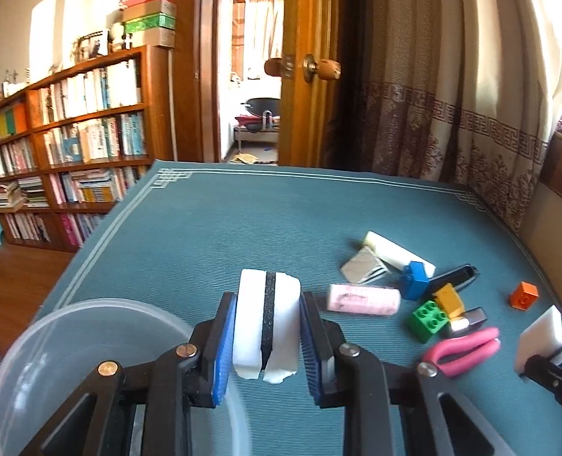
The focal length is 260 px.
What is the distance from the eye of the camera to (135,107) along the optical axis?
2.923 feet

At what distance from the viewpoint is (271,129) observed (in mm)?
2749

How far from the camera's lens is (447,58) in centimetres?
42.6

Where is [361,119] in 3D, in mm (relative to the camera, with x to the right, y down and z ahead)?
(273, -364, 802)

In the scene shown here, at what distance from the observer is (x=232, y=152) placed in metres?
2.89

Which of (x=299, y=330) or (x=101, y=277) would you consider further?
(x=101, y=277)

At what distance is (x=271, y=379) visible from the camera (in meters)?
0.10

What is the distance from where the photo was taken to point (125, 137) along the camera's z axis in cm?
100.4

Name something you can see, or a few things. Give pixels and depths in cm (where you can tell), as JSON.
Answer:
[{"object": "white sponge", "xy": [266, 321], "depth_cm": 10.7}, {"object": "clear container", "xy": [56, 369]}]

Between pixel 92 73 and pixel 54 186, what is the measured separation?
0.68 metres

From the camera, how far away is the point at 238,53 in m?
3.17

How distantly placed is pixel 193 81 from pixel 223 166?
0.80 meters

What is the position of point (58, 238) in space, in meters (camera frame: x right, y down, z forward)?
(-1.421, 0.058, 1.243)

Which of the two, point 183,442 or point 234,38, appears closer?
point 183,442

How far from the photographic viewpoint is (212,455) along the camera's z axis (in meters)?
0.12

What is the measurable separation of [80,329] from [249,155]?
9.082 feet

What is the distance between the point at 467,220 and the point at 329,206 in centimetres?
27.9

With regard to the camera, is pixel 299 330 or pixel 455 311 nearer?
pixel 299 330
